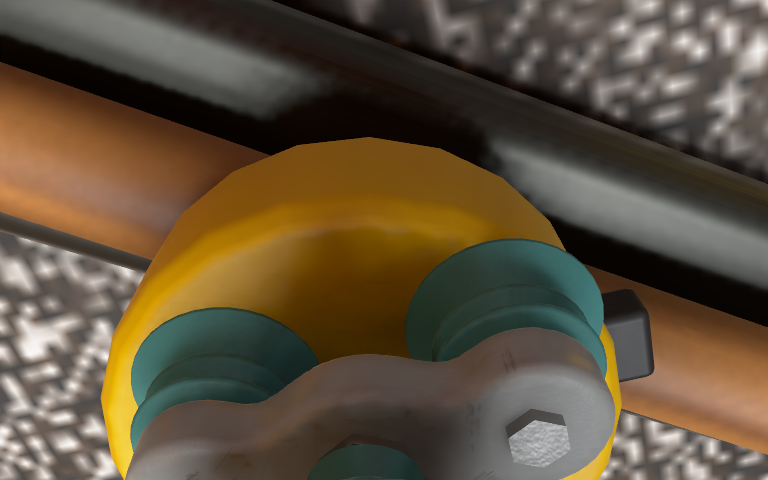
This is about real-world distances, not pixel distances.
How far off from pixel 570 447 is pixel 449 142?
0.306ft

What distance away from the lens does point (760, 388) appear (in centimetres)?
16.9

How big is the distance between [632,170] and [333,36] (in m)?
0.08

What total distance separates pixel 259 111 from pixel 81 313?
10.5 centimetres

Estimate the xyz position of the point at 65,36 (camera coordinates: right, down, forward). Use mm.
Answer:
(-71, -46, 164)

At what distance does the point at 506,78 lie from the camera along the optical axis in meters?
0.20

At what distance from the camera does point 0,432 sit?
25.5cm

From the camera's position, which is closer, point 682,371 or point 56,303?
point 682,371

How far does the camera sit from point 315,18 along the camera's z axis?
0.586 ft

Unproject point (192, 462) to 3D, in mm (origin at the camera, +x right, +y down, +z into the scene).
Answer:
(-26, 30, 100)

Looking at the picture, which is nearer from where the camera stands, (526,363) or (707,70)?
(526,363)

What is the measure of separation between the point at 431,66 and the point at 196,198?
68 millimetres

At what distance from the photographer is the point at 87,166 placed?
146 mm

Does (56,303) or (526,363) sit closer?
(526,363)

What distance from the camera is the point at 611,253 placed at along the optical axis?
0.633 ft

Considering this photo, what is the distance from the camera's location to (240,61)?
16.7 centimetres

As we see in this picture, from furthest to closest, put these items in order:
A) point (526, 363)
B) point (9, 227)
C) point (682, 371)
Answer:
point (9, 227)
point (682, 371)
point (526, 363)

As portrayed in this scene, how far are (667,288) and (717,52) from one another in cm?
6.6

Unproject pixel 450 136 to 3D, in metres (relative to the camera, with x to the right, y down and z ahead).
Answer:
(0.016, -0.025, 0.177)

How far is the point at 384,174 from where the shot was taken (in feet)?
0.40

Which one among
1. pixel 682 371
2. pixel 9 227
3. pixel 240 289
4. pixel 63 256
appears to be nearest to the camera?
pixel 240 289

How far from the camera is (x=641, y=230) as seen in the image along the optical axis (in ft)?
0.62

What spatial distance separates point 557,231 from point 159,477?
0.12 metres
